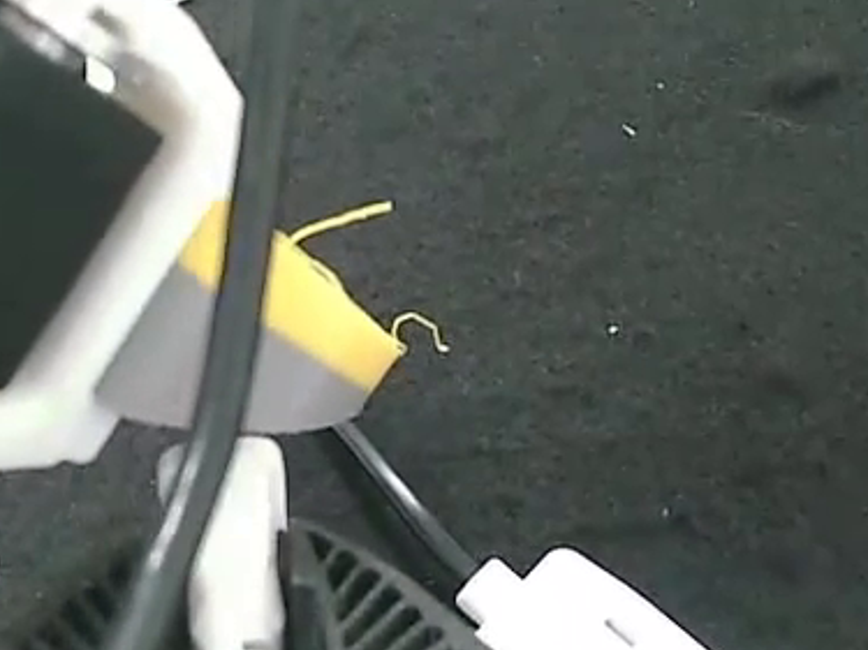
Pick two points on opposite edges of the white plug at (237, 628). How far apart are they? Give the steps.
Physical size ≈ 1.0 cm
Opposite edges: (189, 630), (282, 627)
Apparent size = √((282 − 189)² + (630 − 627)²) = 93 px
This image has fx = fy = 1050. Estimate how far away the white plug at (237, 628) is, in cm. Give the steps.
Depth = focal length × physical size / apparent size = 1050 × 1.0 / 93 = 11.3 cm
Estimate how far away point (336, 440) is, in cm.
22.1
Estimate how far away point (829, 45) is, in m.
0.291
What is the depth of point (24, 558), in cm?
20.6
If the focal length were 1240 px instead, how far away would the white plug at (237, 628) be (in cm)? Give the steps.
Depth = focal length × physical size / apparent size = 1240 × 1.0 / 93 = 13.3 cm
